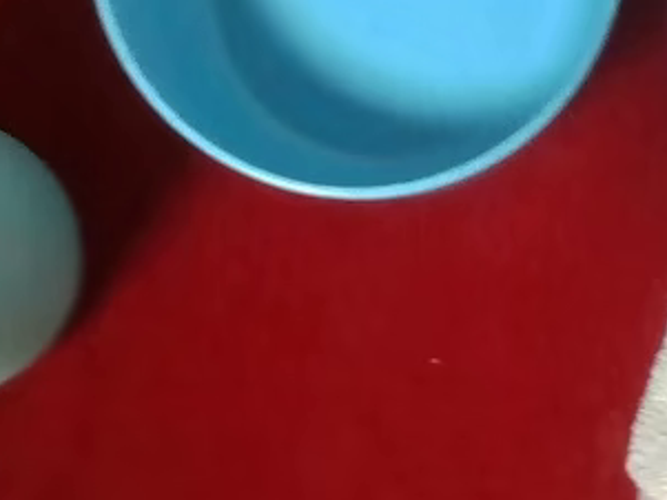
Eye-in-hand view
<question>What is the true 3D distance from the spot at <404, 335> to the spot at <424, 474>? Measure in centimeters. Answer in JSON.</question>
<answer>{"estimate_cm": 3.4}</answer>
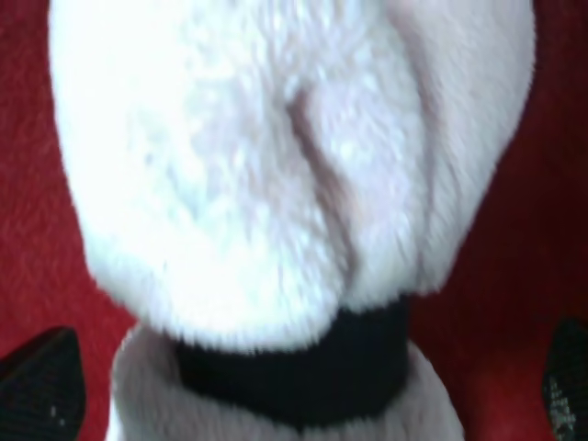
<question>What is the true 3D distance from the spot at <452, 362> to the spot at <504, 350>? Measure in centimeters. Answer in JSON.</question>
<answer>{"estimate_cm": 1.6}</answer>
